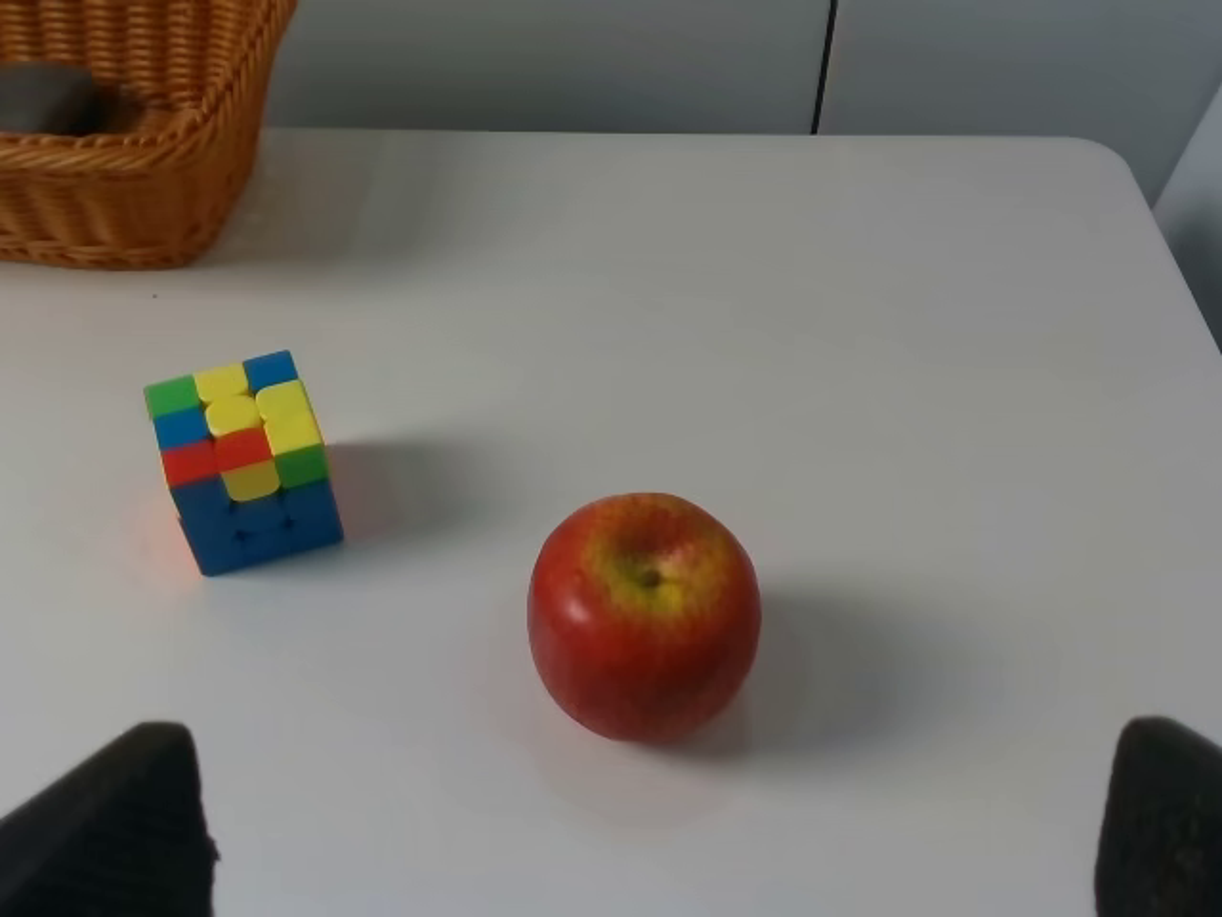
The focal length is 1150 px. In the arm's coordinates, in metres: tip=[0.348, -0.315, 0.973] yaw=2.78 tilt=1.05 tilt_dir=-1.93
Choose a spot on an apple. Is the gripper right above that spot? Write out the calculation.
Apple: pixel (642, 616)
Going straight down, the gripper lands: below the image
Gap right in the image ≈ 0.004 m
Gap up in the image ≈ 0.130 m
Image right, in the arm's axes = (cos(yaw), sin(yaw)) = (cos(2.78), sin(2.78)) = (-0.935, 0.354)
Image up, in the arm's axes = (-sin(yaw), cos(yaw)) = (-0.354, -0.935)
Move = gap right × image right + gap up × image up = 0.004 × (-0.935, 0.354) + 0.130 × (-0.354, -0.935) = (-0.050, -0.120) m
Goal = tip + move = (0.348, -0.315) + (-0.050, -0.120) = (0.298, -0.435) m
Length of the move = √((-0.050)² + (-0.120)²) = 0.130 m
Lined up (within 0.02 m)? 0.130 ≥ 0.02, so no
